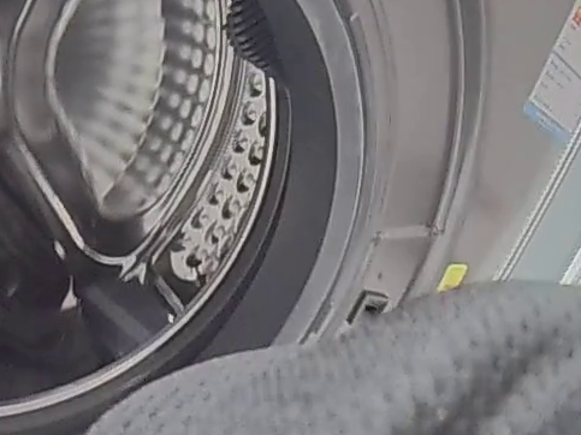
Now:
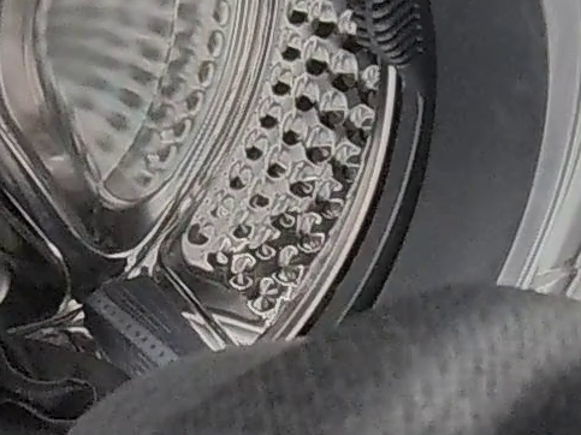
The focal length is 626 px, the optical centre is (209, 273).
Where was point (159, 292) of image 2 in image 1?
[144, 290]
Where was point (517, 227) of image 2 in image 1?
[337, 165]
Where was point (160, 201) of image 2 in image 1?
[149, 220]
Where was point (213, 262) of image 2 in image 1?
[191, 268]
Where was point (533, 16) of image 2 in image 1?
[294, 5]
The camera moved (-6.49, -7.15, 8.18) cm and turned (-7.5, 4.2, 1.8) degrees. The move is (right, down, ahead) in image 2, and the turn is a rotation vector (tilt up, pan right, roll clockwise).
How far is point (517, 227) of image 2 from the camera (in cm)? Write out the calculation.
In image 1: (337, 165)
Lens distortion: too large to triangulate
Depth ≈ 19.1 cm
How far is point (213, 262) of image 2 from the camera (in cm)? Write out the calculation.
In image 1: (191, 268)
Lens distortion: small
Without the rotation = (191, 268) rotated by (7.5, -4.2, -1.8) degrees = (143, 187)
Shift in y = 187 - 262 = -75 px
Pixels from centre = 187 - 273 = -86 px
Depth = (focal length * move down - pixels from centre * move ahead) / shift = (626 * (-7.15) - (-86) * 8.18) / (-75) = (-4475.9 - (-703.48)) / (-75) = -3772.42 / (-75) = 50.3 cm
